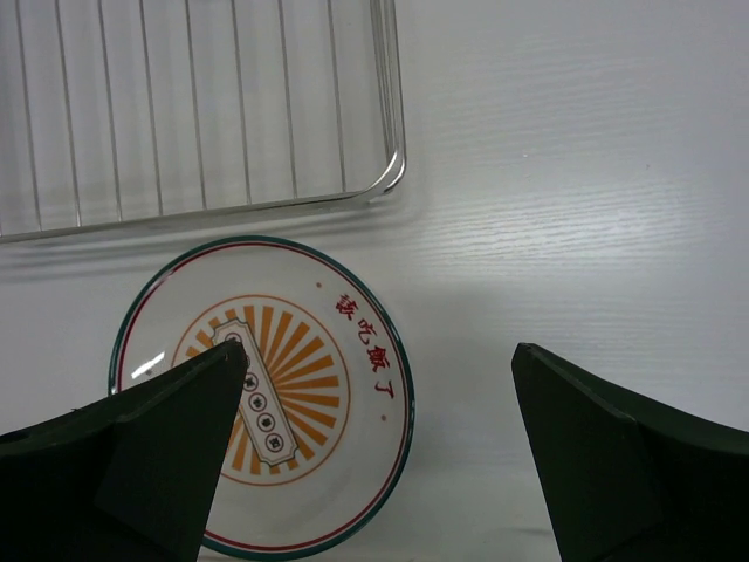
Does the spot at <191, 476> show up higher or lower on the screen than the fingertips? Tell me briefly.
The spot at <191, 476> is lower in the image.
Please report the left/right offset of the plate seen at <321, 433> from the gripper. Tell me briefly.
Maybe 35 mm left.
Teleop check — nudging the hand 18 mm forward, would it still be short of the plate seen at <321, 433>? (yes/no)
Yes
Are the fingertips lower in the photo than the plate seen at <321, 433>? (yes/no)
No.
